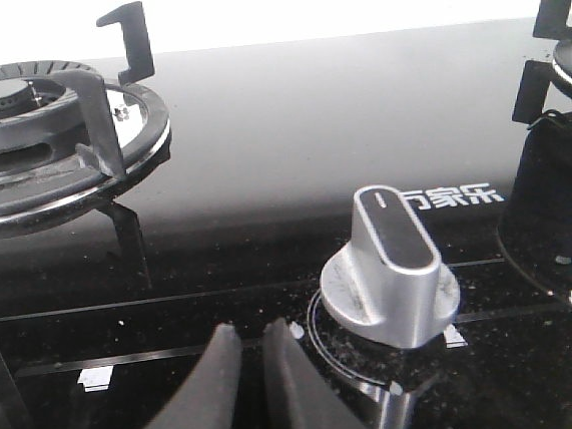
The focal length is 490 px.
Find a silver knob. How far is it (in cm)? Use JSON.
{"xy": [391, 271], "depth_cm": 13.2}
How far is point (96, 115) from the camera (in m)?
0.225
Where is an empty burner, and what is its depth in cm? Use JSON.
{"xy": [20, 130], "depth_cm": 25.7}
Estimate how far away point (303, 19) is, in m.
0.557
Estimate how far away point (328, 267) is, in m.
0.166
